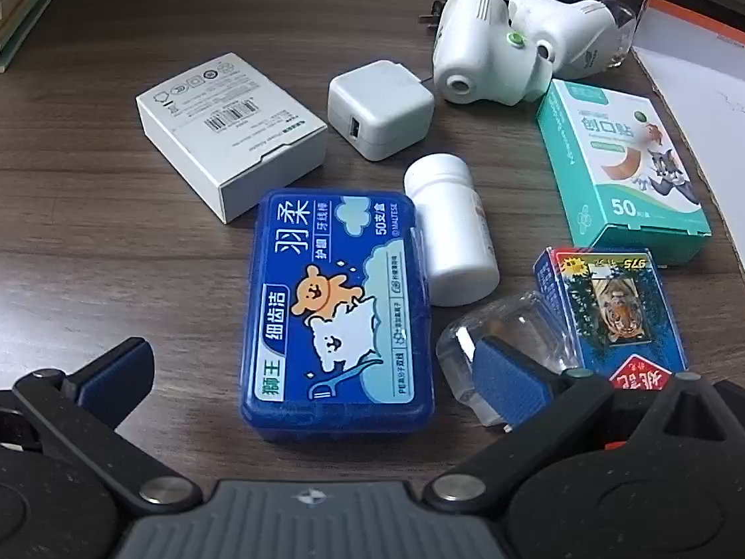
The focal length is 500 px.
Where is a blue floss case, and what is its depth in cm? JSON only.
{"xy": [337, 343], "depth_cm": 15.2}
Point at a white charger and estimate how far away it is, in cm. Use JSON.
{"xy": [381, 106], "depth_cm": 22.3}
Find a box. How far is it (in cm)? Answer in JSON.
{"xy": [625, 187], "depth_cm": 19.7}
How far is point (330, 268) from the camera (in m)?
0.167
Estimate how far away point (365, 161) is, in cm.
23.9
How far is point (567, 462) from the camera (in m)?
0.061
